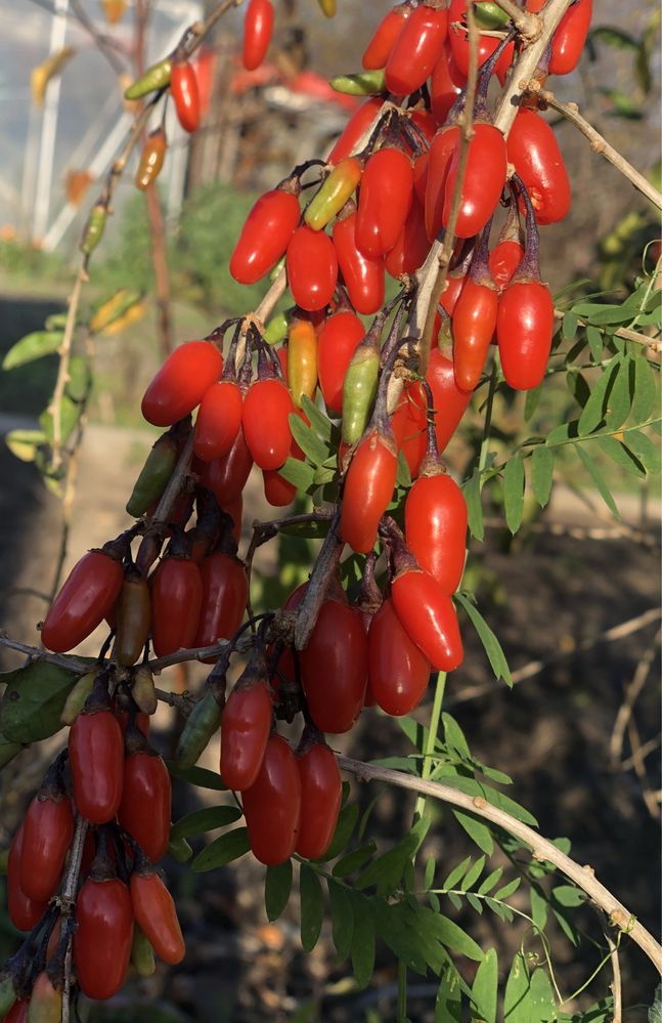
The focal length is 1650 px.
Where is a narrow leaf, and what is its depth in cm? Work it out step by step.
Position in the image: (277, 889)
Edge pixels: (271, 920), (287, 859)
Size in pixels = sqrt((287 - 271)^2 + (920 - 859)^2) = 63 px
Physical size ≈ 1.0 cm
Depth = focal length * physical size / size in pixels = 1650 * 1.0 / 63 = 26.2 cm
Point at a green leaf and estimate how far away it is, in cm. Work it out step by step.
Position in the image: (487, 640)
Edge pixels: (459, 591), (511, 685)
Size in pixels = sqrt((511 - 459)^2 + (685 - 591)^2) = 107 px
Physical size ≈ 1.7 cm
Depth = focal length * physical size / size in pixels = 1650 * 1.7 / 107 = 26.2 cm
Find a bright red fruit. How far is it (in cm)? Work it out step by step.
Position in the image: (336, 668)
Edge pixels: (333, 731), (338, 602)
Size in pixels = sqrt((338 - 333)^2 + (731 - 602)^2) = 129 px
Physical size ≈ 2.0 cm
Depth = focal length * physical size / size in pixels = 1650 * 2.0 / 129 = 25.6 cm
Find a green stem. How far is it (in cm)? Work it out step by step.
Position in the image: (431, 739)
Edge pixels: (416, 818), (442, 672)
Size in pixels = sqrt((442 - 416)^2 + (818 - 672)^2) = 148 px
Physical size ≈ 2.7 cm
Depth = focal length * physical size / size in pixels = 1650 * 2.7 / 148 = 30.1 cm
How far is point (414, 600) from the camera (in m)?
0.243
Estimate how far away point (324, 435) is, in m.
0.271
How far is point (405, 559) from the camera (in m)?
0.248
